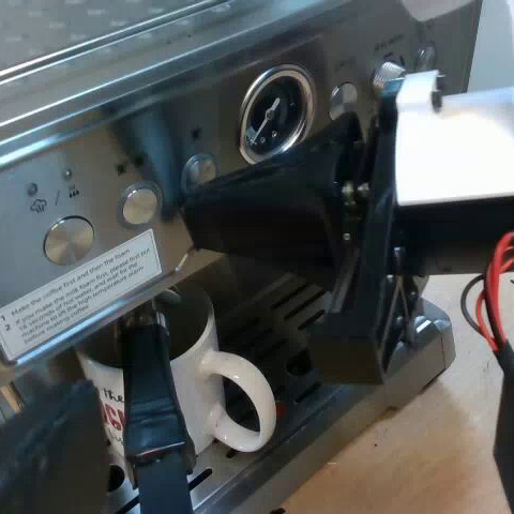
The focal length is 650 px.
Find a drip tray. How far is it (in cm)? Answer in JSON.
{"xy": [320, 417], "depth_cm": 43.5}
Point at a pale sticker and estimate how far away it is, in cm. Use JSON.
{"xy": [44, 313], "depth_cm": 24.1}
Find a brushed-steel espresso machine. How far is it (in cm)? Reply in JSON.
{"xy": [90, 145], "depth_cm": 22.1}
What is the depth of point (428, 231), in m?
0.206
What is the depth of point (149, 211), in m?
0.254
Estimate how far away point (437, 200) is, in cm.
19.7
